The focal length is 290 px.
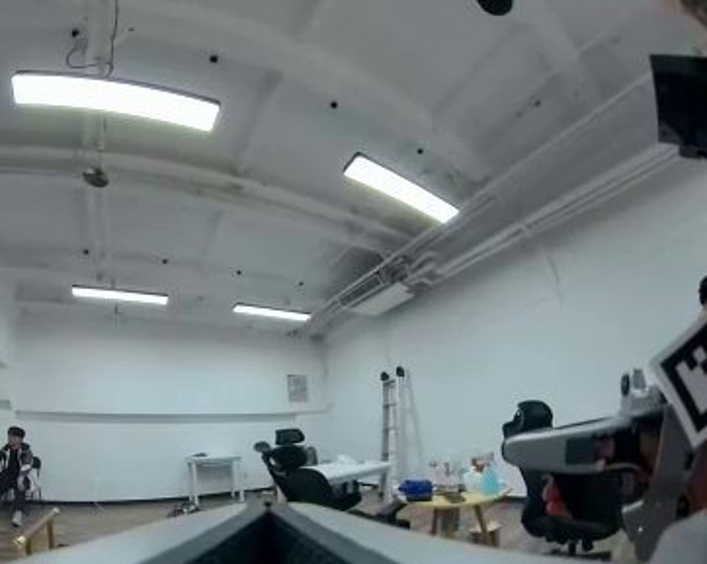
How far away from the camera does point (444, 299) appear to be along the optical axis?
14.303 feet

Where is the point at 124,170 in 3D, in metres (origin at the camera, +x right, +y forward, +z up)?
(-2.078, 2.314, 1.213)

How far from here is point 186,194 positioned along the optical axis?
2.631 m

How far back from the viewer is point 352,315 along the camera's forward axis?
18.931 ft

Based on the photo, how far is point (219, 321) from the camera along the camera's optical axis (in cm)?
483.3

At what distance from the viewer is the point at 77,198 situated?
90.09 inches

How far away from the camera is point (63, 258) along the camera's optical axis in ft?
8.953

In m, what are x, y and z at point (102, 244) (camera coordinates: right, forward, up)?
(-2.977, 2.858, 0.641)

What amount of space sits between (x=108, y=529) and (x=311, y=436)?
3987mm

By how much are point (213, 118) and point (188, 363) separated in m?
4.150

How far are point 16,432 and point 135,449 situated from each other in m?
1.833

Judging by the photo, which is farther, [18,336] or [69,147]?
[18,336]

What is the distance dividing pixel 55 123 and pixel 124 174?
2.584 feet

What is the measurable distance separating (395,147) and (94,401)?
209.25 inches

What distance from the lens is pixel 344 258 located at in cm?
449.5

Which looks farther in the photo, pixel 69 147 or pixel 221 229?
pixel 221 229

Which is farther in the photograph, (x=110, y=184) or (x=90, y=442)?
(x=90, y=442)

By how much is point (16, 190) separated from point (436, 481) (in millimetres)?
4420

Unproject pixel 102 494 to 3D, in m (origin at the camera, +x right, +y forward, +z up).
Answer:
(-3.607, 2.531, -3.023)

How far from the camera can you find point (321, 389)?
229.96 inches

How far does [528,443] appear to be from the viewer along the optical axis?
0.209 meters
